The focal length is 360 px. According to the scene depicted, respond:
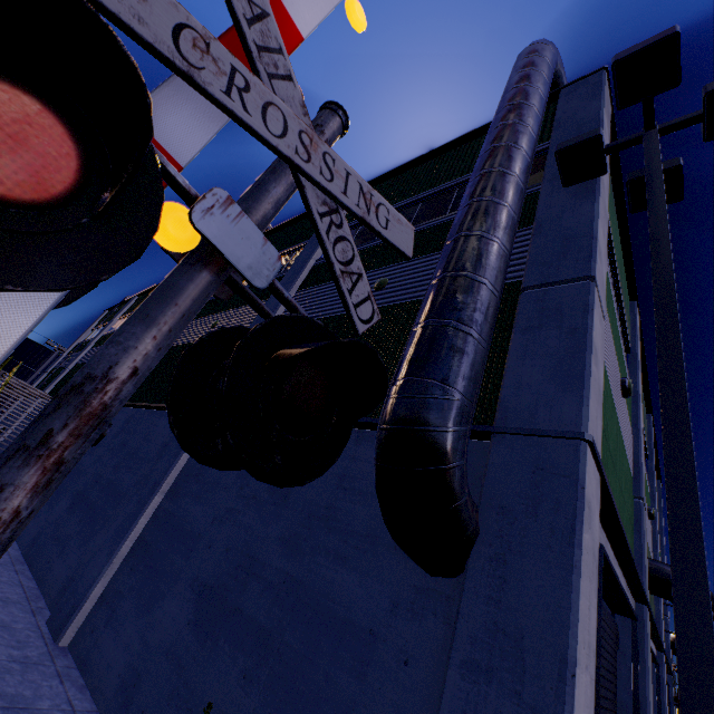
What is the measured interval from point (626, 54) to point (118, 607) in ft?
38.7

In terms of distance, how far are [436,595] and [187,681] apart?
146 inches

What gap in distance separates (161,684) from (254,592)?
5.79ft

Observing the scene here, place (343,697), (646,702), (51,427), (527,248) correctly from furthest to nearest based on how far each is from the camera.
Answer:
(646,702), (527,248), (343,697), (51,427)

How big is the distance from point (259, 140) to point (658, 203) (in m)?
4.99

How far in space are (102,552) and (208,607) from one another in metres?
3.87

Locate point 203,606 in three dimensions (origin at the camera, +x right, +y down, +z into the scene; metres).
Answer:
(-2.32, 3.78, 5.41)

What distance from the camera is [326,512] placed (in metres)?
5.23

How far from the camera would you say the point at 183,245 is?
1474 mm

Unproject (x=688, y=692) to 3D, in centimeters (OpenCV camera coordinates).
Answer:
(188, 189, 202)

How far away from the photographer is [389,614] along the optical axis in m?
3.91

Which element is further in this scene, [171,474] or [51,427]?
[171,474]

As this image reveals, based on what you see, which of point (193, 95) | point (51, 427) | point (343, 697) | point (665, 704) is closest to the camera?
point (51, 427)

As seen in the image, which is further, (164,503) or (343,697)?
(164,503)

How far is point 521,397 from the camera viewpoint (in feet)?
14.5

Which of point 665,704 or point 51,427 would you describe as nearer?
point 51,427

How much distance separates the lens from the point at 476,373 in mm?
3930

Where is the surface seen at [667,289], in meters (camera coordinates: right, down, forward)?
(3.12, -0.68, 3.59)

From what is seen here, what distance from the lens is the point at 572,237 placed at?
18.6ft

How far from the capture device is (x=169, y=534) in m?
7.00

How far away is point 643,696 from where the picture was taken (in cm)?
751

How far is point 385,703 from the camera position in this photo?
135 inches

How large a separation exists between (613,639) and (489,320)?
7.49 m
